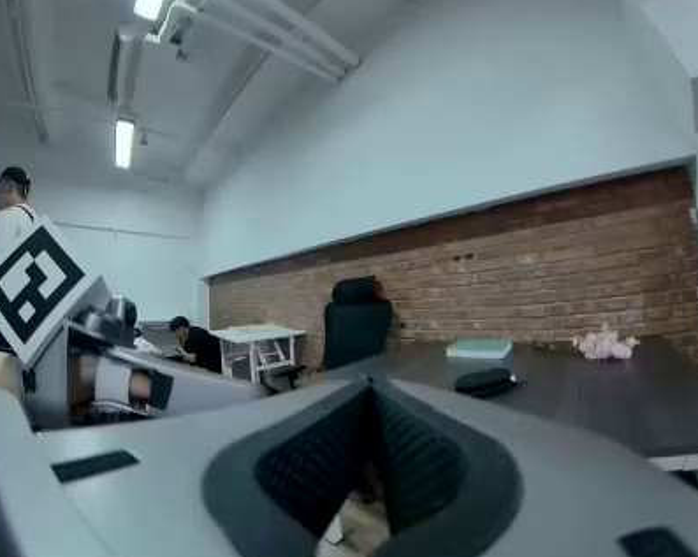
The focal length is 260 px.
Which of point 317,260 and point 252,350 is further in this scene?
point 317,260

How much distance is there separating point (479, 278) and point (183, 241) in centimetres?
459.5

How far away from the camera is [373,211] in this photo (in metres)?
1.552

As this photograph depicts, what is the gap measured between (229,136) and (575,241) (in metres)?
3.866

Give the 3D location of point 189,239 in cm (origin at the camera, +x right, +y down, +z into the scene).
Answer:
(-277.3, -61.0, 422.4)

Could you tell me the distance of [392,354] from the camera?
1.226m

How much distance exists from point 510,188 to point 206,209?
15.150 feet

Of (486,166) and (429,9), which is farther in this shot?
(429,9)

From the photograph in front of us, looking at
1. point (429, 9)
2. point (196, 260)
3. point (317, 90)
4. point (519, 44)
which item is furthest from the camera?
point (196, 260)

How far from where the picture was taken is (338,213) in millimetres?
1778

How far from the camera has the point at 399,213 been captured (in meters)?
1.410

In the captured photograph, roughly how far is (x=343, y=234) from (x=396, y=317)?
639 mm

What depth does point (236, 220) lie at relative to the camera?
123.87 inches

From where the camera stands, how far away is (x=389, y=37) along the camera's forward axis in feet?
4.806

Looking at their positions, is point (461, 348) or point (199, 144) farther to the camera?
point (199, 144)

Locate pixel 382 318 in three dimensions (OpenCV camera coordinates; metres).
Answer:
(0.189, 0.235, 1.509)

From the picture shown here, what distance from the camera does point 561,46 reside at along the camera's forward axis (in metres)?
0.714

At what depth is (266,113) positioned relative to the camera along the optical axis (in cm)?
274.3

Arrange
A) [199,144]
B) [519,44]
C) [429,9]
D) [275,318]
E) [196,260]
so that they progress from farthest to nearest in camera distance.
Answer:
[196,260]
[199,144]
[275,318]
[429,9]
[519,44]

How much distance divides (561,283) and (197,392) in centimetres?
128.7

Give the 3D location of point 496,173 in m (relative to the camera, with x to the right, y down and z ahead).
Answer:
(0.664, -0.468, 1.018)

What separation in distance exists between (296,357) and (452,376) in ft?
5.795

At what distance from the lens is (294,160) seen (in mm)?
2237
